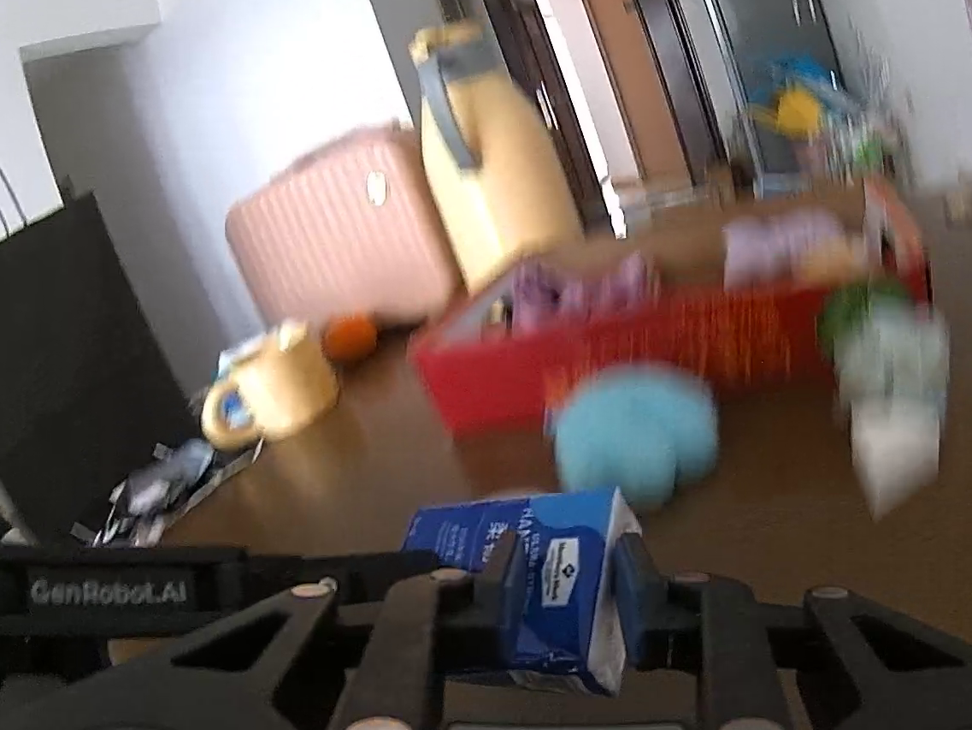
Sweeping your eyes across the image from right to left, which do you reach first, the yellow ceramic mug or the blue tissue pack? the blue tissue pack
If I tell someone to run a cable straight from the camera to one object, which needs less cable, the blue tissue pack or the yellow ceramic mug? the blue tissue pack
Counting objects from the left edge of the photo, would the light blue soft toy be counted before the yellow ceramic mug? no
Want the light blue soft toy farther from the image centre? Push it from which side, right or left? left
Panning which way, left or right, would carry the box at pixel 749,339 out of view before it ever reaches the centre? left
